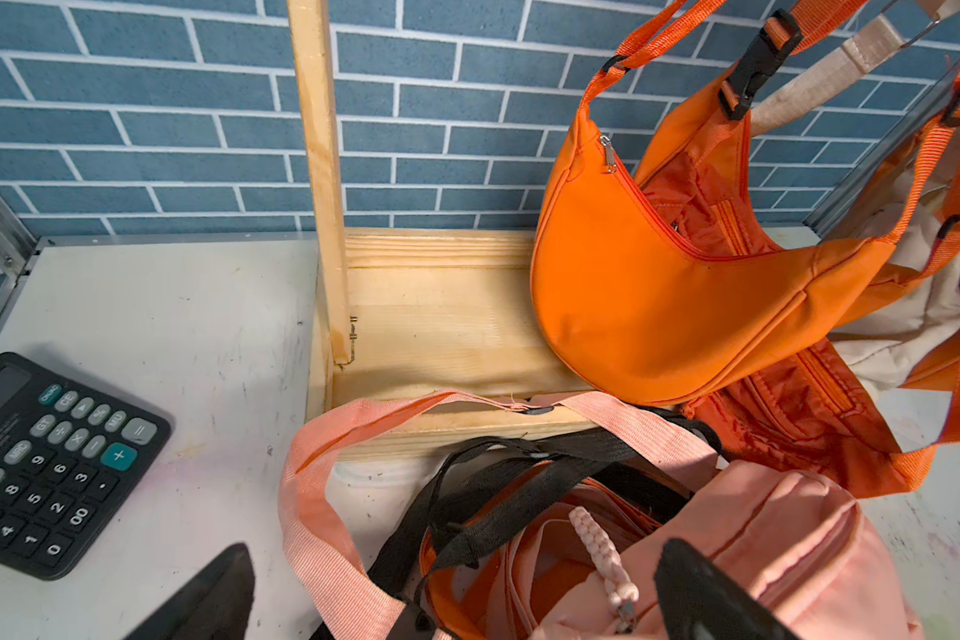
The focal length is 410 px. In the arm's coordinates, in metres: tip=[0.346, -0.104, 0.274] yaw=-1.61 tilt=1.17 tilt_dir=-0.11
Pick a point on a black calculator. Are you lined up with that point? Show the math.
Black calculator: pixel (14, 468)
Spot straight below the gripper: (391, 637)
Error right in the picture ≈ -0.286 m
Error up in the picture ≈ 0.090 m
Picture right, in the arm's axes = (cos(yaw), sin(yaw)) = (cos(-1.61), sin(-1.61)) = (-0.039, -0.999)
Picture up, in the arm's axes = (-sin(yaw), cos(yaw)) = (0.999, -0.039)
Move = error right * picture right + error up * picture up = -0.286 * (-0.039, -0.999) + 0.090 * (0.999, -0.039) = (0.101, 0.282) m
Target = tip + move = (0.346, -0.104) + (0.101, 0.282) = (0.447, 0.178) m
Distance to move = sqrt(0.101^2 + 0.282^2) = 0.300 m
Lined up (within 0.02 m)? 0.300 >= 0.02, so no
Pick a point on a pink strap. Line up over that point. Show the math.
Pink strap: pixel (360, 611)
Spot straight below the gripper: (391, 637)
Error right in the picture ≈ -0.022 m
Error up in the picture ≈ 0.004 m
Picture right, in the arm's axes = (cos(yaw), sin(yaw)) = (cos(-1.61), sin(-1.61)) = (-0.039, -0.999)
Picture up, in the arm's axes = (-sin(yaw), cos(yaw)) = (0.999, -0.039)
Move = error right * picture right + error up * picture up = -0.022 * (-0.039, -0.999) + 0.004 * (0.999, -0.039) = (0.005, 0.022) m
Target = tip + move = (0.346, -0.104) + (0.005, 0.022) = (0.351, -0.082) m
Distance to move = sqrt(0.005^2 + 0.022^2) = 0.023 m
Lined up before the move (within 0.02 m)? 0.023 >= 0.02, so no
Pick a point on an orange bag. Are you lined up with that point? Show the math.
Orange bag: pixel (714, 321)
Spot straight below the gripper: (391, 637)
Error right in the picture ≈ 0.222 m
Error up in the picture ≈ 0.177 m
Picture right, in the arm's axes = (cos(yaw), sin(yaw)) = (cos(-1.61), sin(-1.61)) = (-0.039, -0.999)
Picture up, in the arm's axes = (-sin(yaw), cos(yaw)) = (0.999, -0.039)
Move = error right * picture right + error up * picture up = 0.222 * (-0.039, -0.999) + 0.177 * (0.999, -0.039) = (0.168, -0.229) m
Target = tip + move = (0.346, -0.104) + (0.168, -0.229) = (0.514, -0.333) m
Distance to move = sqrt(0.168^2 + (-0.229)^2) = 0.284 m
Lined up (within 0.02 m)? 0.284 >= 0.02, so no
